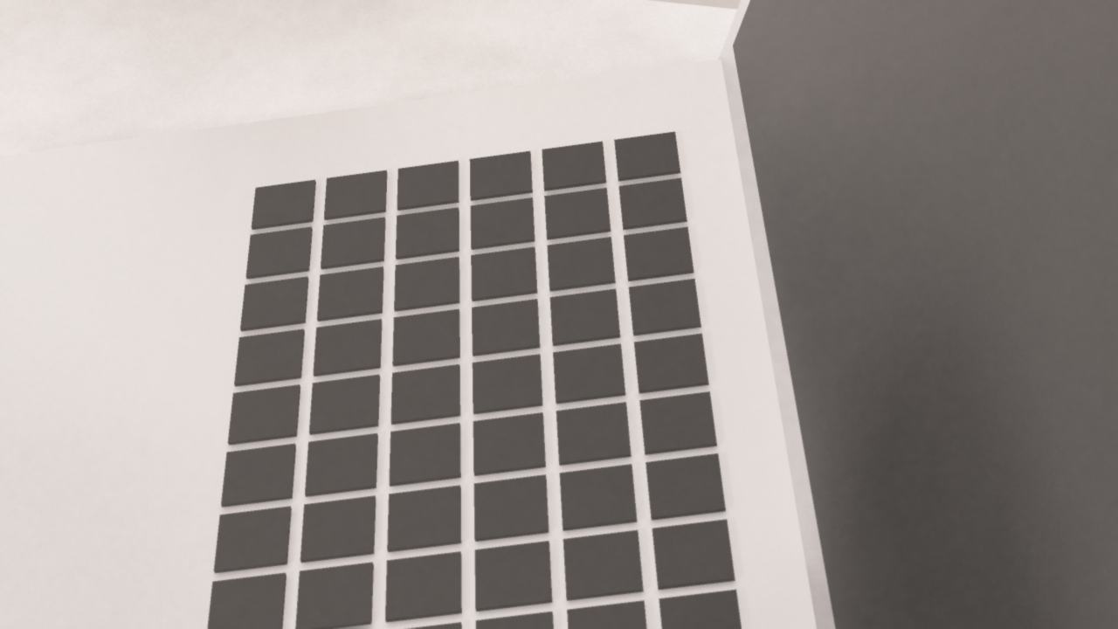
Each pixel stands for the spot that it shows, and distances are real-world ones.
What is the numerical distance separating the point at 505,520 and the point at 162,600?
75 millimetres

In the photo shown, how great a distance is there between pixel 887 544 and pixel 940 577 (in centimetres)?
2.6

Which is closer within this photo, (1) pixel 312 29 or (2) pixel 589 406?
(2) pixel 589 406

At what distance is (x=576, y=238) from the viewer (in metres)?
0.500

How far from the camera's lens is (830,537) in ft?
1.325

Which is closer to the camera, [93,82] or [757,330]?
[757,330]

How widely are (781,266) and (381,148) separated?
0.127 metres

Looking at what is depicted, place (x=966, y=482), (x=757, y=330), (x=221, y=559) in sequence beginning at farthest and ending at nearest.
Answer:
(x=757, y=330)
(x=221, y=559)
(x=966, y=482)

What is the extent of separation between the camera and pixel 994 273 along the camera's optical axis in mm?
347

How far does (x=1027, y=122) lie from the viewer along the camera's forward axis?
34.3cm

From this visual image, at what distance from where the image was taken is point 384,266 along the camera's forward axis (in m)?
0.503

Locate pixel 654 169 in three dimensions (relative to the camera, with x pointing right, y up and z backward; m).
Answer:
(0.024, 0.037, -0.514)

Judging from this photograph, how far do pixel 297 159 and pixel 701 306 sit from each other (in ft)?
0.417

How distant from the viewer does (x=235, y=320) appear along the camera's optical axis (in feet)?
1.627

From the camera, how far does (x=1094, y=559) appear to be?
0.295 m

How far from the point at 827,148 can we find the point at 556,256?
81mm

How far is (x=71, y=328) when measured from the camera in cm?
50.2

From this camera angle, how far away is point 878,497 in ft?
1.254

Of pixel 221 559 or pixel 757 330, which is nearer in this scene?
pixel 221 559

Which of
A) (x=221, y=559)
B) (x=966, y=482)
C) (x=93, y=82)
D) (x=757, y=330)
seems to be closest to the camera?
(x=966, y=482)

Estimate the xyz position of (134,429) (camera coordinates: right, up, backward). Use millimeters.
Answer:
(-99, -27, -473)

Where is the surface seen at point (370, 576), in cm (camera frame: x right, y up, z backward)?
(-4.0, -5.5, -42.9)

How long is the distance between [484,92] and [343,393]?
4.55 inches
